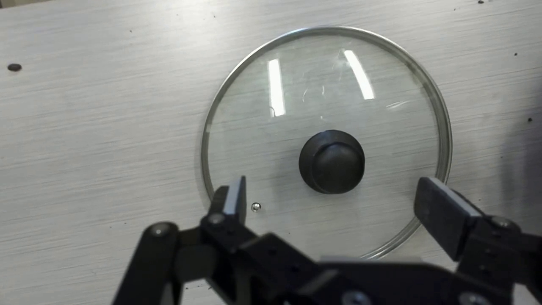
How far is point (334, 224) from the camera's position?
1.084 ft

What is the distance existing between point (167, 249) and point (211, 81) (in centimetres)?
23.0

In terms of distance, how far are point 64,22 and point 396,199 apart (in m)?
0.369

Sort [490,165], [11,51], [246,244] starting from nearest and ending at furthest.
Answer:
[246,244] → [11,51] → [490,165]

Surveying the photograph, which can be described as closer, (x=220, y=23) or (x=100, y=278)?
(x=220, y=23)

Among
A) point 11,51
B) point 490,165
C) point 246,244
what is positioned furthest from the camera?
point 490,165

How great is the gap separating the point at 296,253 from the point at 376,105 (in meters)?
0.254

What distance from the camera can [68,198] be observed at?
319 millimetres

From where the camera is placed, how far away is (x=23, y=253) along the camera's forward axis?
32.8cm

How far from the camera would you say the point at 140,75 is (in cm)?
30.0

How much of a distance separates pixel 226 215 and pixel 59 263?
1.029ft

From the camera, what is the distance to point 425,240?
0.337m

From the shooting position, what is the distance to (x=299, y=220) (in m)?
0.329

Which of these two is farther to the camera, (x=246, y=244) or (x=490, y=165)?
(x=490, y=165)

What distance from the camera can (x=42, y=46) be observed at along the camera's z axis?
0.294 meters

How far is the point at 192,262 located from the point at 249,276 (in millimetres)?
27

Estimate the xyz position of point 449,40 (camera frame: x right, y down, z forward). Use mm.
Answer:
(174, -110, 304)

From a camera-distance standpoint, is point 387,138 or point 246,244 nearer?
point 246,244

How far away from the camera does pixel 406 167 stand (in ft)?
1.058

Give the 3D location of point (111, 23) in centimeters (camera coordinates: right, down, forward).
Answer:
(-15.0, -12.2, 29.2)

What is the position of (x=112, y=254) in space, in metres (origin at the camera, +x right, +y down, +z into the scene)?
(-0.168, 0.107, 0.330)

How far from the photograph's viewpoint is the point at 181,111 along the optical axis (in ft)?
1.005

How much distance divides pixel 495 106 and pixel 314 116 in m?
0.185
